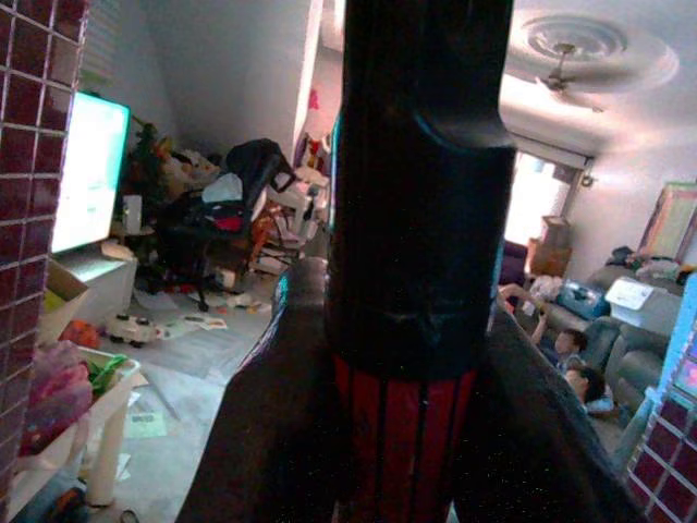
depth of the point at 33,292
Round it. 0.55 metres
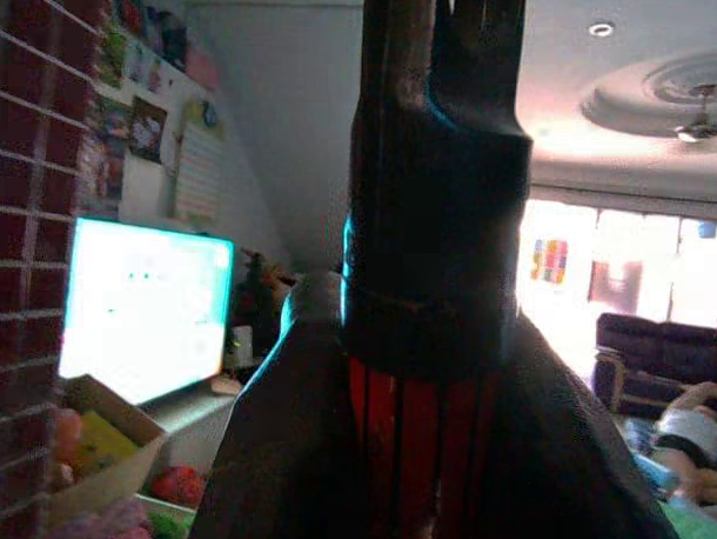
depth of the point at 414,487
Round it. 0.06 metres
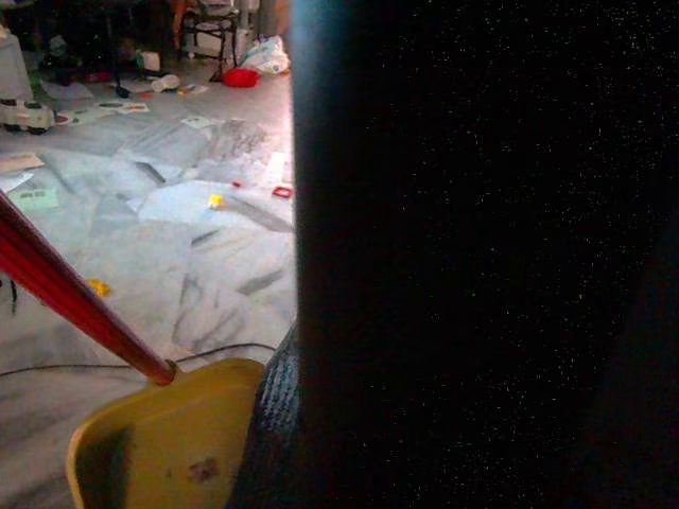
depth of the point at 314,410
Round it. 0.06 metres
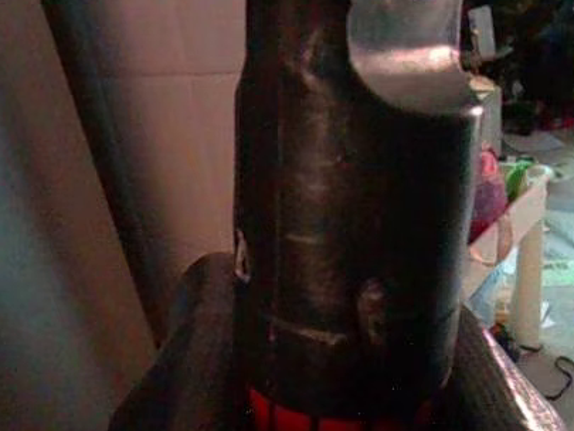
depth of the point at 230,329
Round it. 0.07 metres
